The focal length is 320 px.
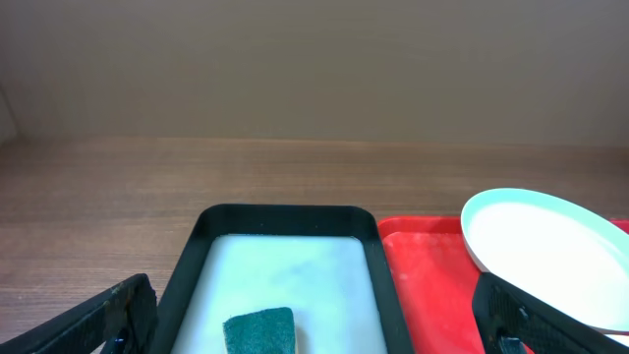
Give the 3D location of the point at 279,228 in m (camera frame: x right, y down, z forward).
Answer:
(-0.041, 0.057, 0.363)

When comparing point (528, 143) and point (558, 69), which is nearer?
point (558, 69)

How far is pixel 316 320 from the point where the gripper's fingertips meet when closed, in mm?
197

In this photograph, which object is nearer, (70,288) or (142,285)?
(142,285)

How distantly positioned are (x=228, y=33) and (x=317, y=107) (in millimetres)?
192

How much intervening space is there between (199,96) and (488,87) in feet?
1.704

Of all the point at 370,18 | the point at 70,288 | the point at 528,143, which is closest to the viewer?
the point at 70,288

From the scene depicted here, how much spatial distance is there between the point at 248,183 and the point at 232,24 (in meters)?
0.258

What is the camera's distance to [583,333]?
61mm

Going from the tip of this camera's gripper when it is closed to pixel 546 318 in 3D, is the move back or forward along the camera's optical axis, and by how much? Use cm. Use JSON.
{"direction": "back", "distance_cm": 2.8}

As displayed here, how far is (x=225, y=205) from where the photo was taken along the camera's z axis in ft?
1.145

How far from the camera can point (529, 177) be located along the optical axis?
20.46 inches

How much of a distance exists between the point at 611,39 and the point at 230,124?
0.674 m

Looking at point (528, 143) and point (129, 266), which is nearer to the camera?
point (129, 266)

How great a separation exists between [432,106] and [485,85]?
0.096 m

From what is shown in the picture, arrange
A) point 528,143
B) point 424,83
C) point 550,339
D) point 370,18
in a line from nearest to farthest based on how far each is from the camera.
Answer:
point 550,339
point 370,18
point 424,83
point 528,143

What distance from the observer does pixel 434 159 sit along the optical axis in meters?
0.563

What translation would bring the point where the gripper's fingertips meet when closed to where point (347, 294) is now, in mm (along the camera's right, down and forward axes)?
(30, 75, 201)

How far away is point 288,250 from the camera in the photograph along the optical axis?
0.345 m

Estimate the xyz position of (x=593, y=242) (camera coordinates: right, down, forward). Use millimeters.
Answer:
(314, 73, 358)

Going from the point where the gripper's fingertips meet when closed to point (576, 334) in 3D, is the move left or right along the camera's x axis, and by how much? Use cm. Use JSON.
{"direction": "right", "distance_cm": 5.1}

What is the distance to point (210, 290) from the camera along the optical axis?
29.5cm

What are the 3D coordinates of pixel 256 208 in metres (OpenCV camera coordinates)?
(-0.066, 0.034, 0.353)

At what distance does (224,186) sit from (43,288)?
22.4cm

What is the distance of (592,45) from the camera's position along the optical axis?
1.764ft

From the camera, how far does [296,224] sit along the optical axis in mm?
361

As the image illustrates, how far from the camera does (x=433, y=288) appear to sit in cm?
30.8
